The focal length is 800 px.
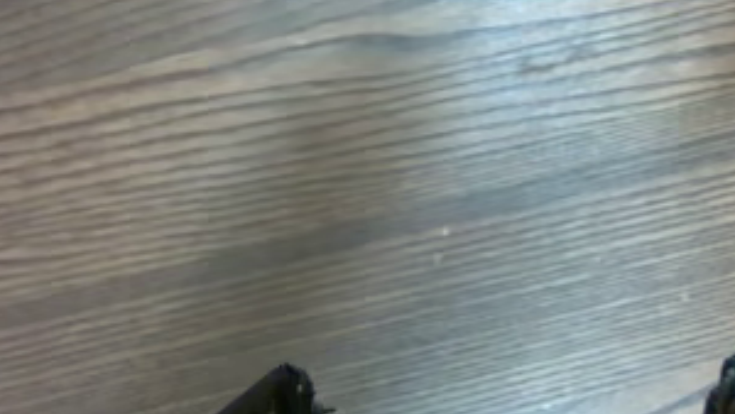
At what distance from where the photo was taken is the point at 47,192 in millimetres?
311

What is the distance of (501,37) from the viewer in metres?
0.29

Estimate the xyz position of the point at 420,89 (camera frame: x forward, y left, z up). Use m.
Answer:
(0.296, -0.020, 0.044)

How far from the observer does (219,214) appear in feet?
1.01

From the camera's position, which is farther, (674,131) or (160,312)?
(160,312)

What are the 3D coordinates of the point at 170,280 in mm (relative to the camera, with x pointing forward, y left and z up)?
(313, 69, -26)

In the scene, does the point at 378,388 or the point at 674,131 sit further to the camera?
the point at 378,388

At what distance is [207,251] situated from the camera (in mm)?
311

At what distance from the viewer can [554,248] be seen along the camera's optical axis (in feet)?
0.99

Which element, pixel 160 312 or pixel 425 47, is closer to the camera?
pixel 425 47

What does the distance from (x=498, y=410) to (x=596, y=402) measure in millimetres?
39

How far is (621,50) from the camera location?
0.29 metres

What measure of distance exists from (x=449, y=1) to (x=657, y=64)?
0.08 m

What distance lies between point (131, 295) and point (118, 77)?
0.260 ft

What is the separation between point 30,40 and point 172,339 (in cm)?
11.8

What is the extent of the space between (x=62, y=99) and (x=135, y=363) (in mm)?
99

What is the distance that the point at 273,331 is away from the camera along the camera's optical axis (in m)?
0.31

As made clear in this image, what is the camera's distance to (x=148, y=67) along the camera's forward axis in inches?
11.88

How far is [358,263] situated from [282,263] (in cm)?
2.8

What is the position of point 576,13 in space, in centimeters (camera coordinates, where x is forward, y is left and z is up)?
(28.7, -7.8, 7.3)

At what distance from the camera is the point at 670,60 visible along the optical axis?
0.942ft
